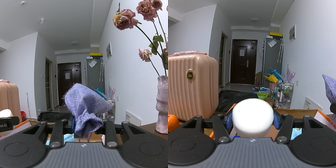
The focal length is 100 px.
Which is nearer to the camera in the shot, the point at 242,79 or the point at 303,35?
the point at 303,35

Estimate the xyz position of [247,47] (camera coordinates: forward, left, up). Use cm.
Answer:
(435.3, 21.6, 166.1)

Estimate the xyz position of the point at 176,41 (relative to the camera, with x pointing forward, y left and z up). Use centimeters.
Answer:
(219.7, 234.5, 133.6)

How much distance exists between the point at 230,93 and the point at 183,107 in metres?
0.871

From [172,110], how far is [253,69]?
4356 mm

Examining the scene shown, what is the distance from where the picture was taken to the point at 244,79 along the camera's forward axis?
15.258 ft

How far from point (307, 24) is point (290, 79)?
1.181 meters

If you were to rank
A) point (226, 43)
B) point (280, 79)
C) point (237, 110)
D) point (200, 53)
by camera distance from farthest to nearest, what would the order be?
1. point (226, 43)
2. point (280, 79)
3. point (200, 53)
4. point (237, 110)

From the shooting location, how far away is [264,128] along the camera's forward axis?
107 mm

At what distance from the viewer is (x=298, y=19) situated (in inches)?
58.20

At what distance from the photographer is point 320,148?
4.0 cm

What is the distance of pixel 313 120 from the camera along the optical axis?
8.3 cm

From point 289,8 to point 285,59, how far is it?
55.80 inches

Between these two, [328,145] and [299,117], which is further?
[299,117]

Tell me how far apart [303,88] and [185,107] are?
1.517 m

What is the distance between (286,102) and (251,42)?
339.9 cm

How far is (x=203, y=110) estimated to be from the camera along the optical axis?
0.272 metres

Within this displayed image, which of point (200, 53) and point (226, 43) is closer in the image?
point (200, 53)

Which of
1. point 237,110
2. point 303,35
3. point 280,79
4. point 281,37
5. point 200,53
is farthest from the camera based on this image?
point 281,37

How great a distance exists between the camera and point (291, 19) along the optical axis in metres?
1.869

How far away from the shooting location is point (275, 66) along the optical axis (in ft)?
9.107

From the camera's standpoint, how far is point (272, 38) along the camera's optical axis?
263.6 cm

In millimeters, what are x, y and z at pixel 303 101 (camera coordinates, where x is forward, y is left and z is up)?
(1333, -774, -258)
